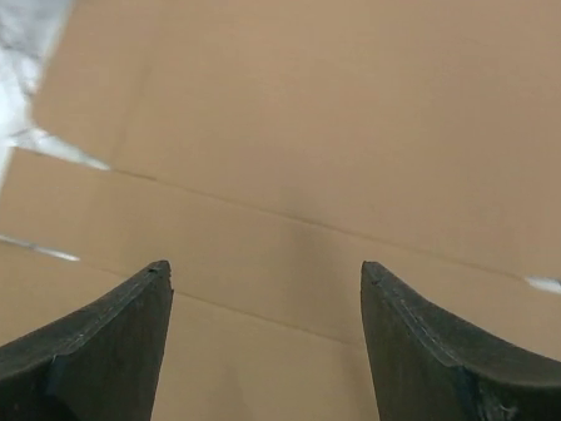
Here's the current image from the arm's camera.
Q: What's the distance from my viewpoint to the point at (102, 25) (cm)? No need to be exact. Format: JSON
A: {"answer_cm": 32}
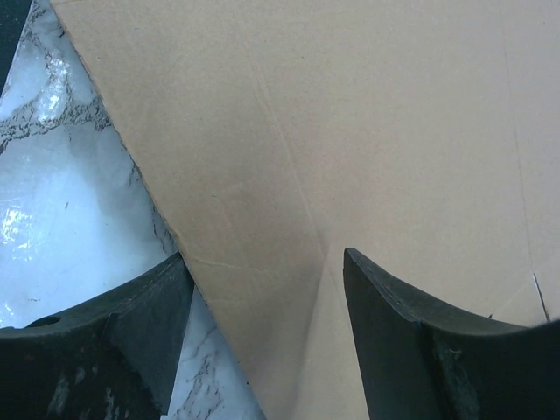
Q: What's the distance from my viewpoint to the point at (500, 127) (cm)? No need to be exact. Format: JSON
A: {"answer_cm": 24}
